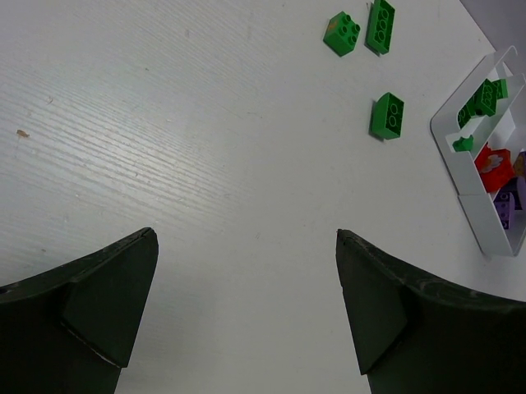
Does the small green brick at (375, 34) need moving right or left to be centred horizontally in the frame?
Left
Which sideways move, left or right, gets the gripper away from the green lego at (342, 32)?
Left
